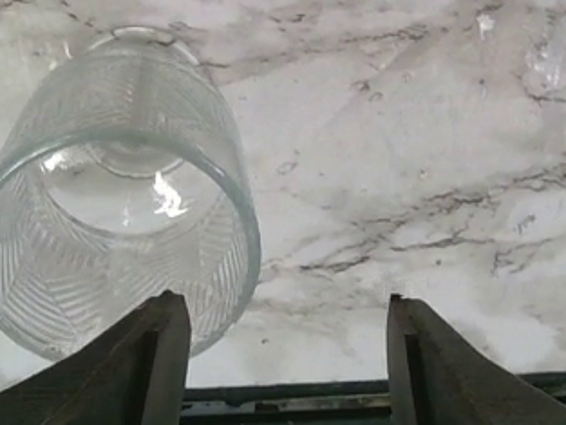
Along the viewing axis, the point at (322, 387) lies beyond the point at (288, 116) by 69mm.
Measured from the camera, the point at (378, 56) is 270mm away.
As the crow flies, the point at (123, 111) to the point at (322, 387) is 220mm.
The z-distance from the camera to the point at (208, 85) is 259mm.
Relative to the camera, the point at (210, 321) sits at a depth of 187mm.
